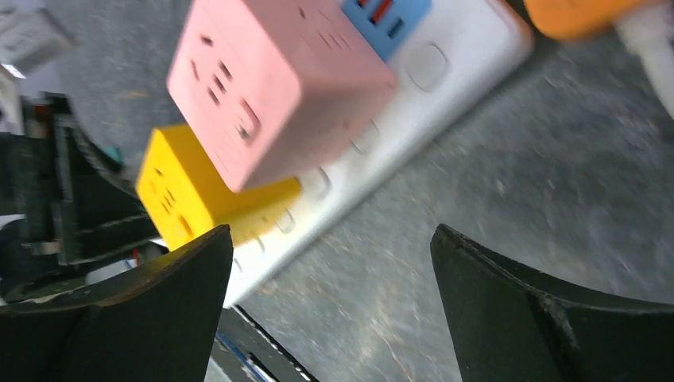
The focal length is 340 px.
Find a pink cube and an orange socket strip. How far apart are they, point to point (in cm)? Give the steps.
Pink cube: pixel (281, 83), depth: about 10.6 cm
Orange socket strip: pixel (567, 19), depth: about 10.4 cm
Offset across the image: about 9.0 cm
Depth offset = 10.6 - 10.4 = 0.2 cm
Distance = sqrt(offset across the image^2 + depth offset^2) = sqrt(9.0^2 + 0.2^2) = 9.0 cm
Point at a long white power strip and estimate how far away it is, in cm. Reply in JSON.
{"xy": [469, 43], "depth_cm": 12.3}
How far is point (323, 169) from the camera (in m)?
0.184
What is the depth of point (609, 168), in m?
0.131
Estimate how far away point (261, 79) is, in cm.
11.0
